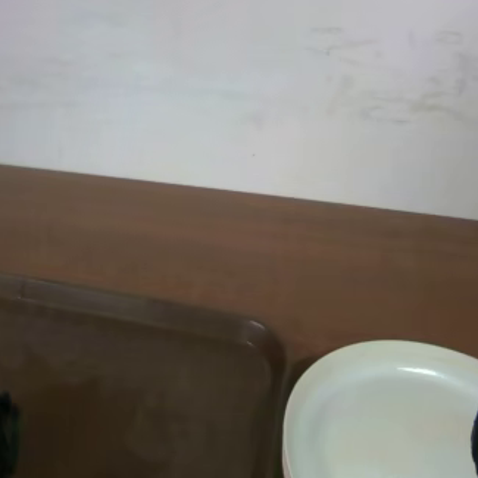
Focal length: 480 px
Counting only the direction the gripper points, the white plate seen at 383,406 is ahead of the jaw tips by 0.172m.
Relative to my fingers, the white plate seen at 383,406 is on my right.
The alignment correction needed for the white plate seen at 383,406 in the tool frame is 0.092m right and 0.161m down.
